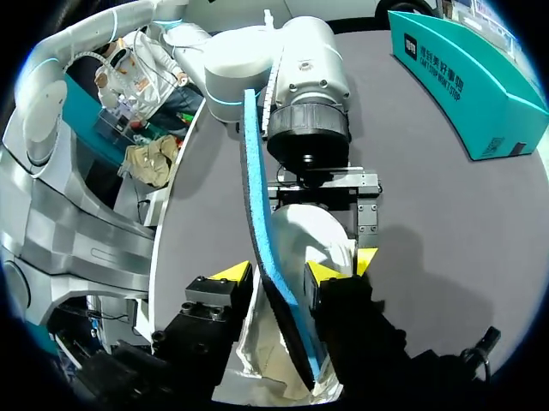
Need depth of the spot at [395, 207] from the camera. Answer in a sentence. In this image, the depth of the spot at [395, 207] is roughly 19.1 cm.
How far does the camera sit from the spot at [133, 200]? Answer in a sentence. The estimated depth of the spot at [133, 200] from the camera is 81.3 cm.
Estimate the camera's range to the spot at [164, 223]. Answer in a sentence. The spot at [164, 223] lies at roughly 36.5 cm from the camera.
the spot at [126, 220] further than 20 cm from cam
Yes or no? Yes.
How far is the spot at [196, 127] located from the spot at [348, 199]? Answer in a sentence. The estimated distance from the spot at [348, 199] to the spot at [196, 127] is 48.3 cm.
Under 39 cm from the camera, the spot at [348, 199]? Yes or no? Yes.
